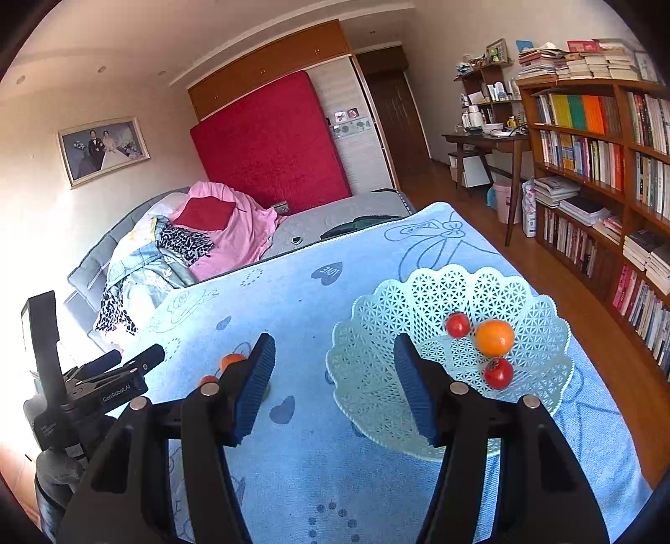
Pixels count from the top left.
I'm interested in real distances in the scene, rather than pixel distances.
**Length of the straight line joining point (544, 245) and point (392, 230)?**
157.6 cm

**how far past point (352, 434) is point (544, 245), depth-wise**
113.4 cm

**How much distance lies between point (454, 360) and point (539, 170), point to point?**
171.0 cm

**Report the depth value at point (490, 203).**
208.5 cm

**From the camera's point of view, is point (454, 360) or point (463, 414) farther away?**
point (454, 360)

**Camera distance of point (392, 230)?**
54.0 cm

